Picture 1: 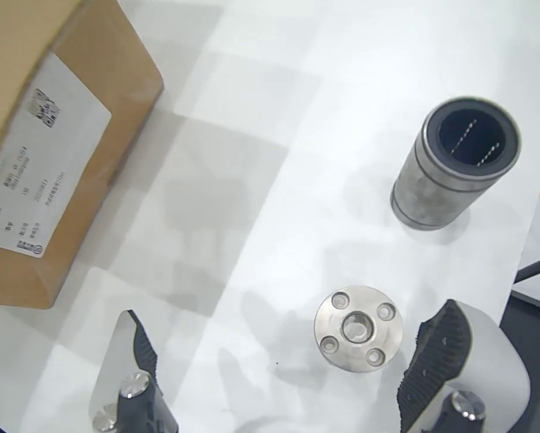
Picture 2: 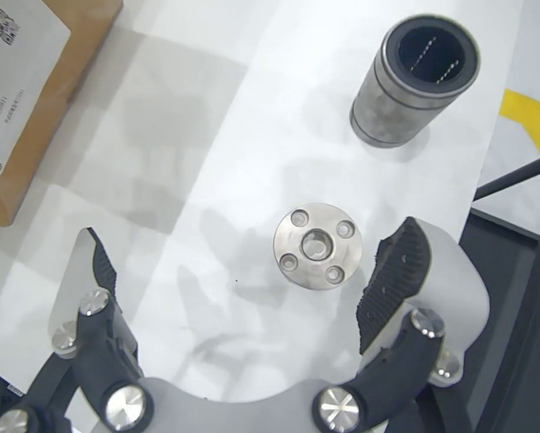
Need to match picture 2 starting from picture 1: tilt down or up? down
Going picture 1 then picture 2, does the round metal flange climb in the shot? yes
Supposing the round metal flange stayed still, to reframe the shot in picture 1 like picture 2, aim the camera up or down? down
